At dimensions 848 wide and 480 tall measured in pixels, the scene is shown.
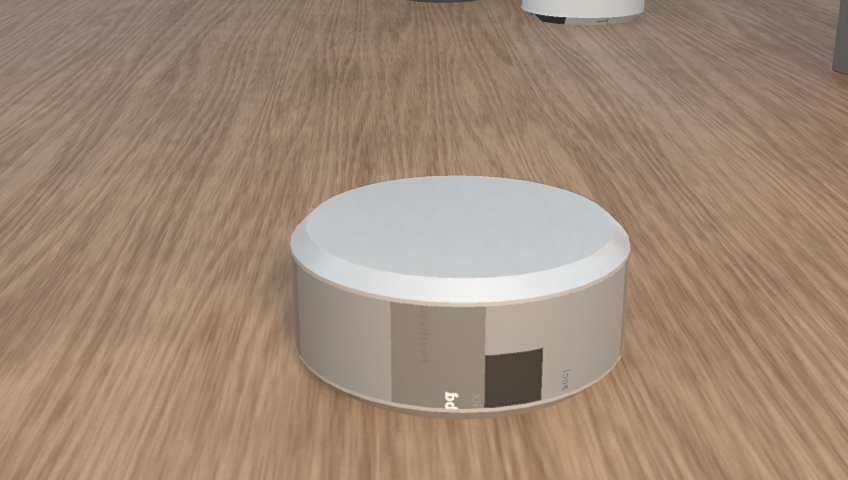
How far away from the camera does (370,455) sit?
0.793ft

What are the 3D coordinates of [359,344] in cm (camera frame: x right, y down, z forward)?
(-1.5, 2.4, 25.3)

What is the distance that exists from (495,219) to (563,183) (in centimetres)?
15.0

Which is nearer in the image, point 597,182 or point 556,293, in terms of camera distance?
point 556,293

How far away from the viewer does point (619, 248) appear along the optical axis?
26.7cm

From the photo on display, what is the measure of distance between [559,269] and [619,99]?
0.323 metres

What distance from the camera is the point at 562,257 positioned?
0.839 ft

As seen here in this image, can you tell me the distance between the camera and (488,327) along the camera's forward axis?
0.244m

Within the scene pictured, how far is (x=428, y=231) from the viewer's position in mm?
273

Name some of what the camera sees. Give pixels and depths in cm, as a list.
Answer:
- can [459, 295]: 24.2 cm

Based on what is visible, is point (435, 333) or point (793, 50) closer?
point (435, 333)

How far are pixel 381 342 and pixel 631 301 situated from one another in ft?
0.323

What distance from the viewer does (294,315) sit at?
279mm

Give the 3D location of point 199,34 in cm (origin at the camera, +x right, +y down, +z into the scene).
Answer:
(-14.8, -13.5, 73.5)

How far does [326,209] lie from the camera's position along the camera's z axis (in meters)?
0.289

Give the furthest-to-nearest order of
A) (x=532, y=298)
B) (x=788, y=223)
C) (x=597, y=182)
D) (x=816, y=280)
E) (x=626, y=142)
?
(x=626, y=142), (x=597, y=182), (x=788, y=223), (x=816, y=280), (x=532, y=298)

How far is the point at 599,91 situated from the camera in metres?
0.573

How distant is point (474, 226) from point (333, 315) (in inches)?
1.73
